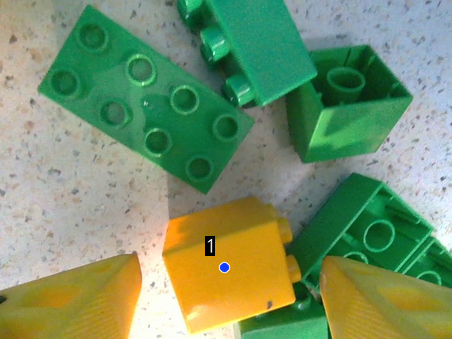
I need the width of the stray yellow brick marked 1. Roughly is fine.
around 4 cm
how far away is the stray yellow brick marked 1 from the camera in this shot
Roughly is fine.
around 9 cm
